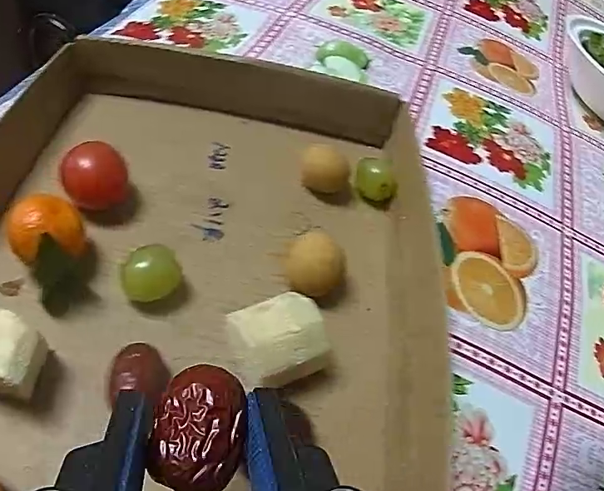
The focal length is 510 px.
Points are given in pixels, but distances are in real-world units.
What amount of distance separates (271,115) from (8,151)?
0.502ft

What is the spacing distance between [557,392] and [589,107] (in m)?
0.310

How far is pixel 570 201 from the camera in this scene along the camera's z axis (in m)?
0.323

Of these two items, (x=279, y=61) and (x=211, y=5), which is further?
(x=211, y=5)

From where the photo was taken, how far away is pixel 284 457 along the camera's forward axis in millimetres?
92

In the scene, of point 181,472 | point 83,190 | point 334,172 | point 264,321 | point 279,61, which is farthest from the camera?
point 279,61

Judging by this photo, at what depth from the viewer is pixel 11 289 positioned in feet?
0.642

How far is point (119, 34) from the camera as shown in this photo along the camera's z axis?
35.5cm

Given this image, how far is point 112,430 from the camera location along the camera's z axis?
9.6 centimetres

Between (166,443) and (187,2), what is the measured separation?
0.395 m

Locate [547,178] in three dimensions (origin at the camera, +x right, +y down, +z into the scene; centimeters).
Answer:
(17.5, -4.8, 33.2)

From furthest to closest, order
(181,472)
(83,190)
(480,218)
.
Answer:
(480,218)
(83,190)
(181,472)

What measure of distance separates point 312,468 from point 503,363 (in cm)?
17.1

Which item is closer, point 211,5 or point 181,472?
point 181,472

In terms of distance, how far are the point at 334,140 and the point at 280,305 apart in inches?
5.87

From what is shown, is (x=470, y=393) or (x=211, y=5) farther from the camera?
(x=211, y=5)

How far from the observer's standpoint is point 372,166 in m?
0.271

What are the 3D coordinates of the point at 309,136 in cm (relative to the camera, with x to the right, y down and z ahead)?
(0.5, -6.5, 30.5)

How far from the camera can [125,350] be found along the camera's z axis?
17.4 centimetres

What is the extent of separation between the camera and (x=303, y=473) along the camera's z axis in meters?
0.088

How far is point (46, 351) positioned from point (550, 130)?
1.247 ft

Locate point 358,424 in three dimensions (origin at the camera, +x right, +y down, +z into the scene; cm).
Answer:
(2.4, 6.9, 19.3)

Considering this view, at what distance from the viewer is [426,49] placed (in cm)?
41.3
